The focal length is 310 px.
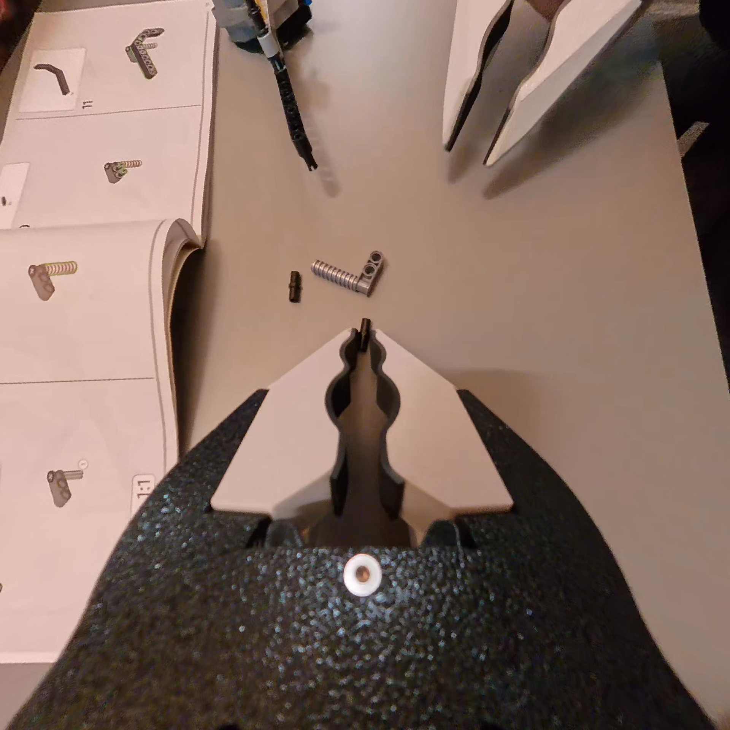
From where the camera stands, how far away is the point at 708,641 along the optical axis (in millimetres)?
120

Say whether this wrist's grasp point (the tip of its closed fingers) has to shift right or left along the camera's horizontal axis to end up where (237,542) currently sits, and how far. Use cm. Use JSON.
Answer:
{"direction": "left", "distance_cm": 2.4}

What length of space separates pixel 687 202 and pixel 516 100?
4.80 inches

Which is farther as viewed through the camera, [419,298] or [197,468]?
[419,298]

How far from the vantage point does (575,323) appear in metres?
0.15

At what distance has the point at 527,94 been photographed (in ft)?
0.41

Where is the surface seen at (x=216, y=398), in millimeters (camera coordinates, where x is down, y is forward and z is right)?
(16, 148, -71)

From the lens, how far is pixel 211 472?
7.1 cm

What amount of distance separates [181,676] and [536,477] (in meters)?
0.07

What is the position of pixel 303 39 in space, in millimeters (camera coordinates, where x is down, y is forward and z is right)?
(-217, 205, -41)

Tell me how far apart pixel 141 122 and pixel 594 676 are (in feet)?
0.96

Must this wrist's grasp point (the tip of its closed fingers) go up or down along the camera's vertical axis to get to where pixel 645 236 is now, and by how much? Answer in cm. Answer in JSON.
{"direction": "up", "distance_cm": 5.4}

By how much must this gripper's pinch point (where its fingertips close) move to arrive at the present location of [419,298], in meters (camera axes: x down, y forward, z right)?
(-0.020, 0.006, 0.028)

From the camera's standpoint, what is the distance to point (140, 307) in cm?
13.1

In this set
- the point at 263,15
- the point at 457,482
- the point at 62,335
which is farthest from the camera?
the point at 263,15

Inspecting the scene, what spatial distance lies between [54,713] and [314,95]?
264 millimetres

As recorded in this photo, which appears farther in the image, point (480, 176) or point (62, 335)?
point (480, 176)

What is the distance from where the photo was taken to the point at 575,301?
6.14 inches

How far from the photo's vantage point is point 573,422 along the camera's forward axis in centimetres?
14.1

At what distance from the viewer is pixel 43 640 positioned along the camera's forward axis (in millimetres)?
124

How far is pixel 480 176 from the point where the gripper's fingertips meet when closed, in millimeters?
117

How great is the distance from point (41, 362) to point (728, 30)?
1.374 ft

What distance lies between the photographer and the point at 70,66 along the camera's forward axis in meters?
0.20

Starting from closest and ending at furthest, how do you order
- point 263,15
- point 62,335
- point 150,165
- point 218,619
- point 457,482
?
point 218,619 < point 457,482 < point 62,335 < point 263,15 < point 150,165

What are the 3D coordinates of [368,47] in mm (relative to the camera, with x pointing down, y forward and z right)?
(-209, 201, 2)

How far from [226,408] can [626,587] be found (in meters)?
0.15

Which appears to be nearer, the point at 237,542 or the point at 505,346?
the point at 237,542
